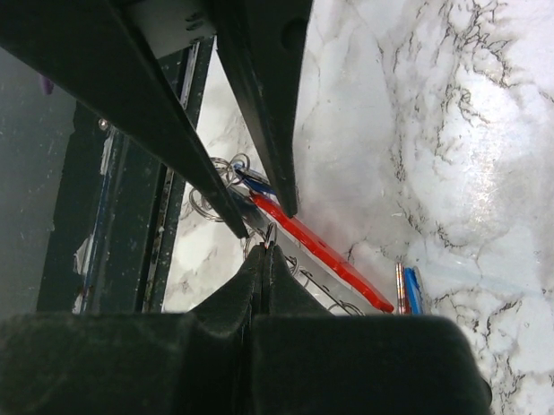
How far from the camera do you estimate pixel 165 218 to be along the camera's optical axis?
1.013 ft

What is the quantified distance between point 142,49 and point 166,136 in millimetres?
26

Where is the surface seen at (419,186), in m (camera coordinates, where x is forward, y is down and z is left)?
(0.224, -0.013, -0.092)

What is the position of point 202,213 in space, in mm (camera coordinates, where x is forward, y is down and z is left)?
(286, 5, 60)

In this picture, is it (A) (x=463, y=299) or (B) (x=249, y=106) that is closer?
(B) (x=249, y=106)

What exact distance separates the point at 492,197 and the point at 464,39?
0.340ft

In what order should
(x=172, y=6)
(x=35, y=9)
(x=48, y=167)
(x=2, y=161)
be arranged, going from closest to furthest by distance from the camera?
1. (x=35, y=9)
2. (x=172, y=6)
3. (x=48, y=167)
4. (x=2, y=161)

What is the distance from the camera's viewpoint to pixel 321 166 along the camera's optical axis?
0.25m

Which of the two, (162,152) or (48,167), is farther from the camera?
(48,167)

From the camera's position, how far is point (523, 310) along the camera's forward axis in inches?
7.67

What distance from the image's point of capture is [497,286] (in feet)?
0.66

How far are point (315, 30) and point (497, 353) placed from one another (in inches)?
9.80

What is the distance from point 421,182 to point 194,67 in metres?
0.22

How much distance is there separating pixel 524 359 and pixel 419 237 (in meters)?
0.09

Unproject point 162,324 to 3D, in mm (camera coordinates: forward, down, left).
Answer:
(34, 11, 11)

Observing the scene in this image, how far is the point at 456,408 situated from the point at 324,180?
8.88 inches

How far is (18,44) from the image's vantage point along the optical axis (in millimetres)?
61

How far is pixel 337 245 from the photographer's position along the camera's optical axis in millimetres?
242

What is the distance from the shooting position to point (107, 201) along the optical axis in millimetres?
332

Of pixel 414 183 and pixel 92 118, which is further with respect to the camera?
pixel 92 118

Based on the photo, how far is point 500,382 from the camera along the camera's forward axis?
0.20m

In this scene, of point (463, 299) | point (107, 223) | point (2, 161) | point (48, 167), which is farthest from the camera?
point (2, 161)

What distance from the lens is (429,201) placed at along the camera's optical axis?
8.70 inches
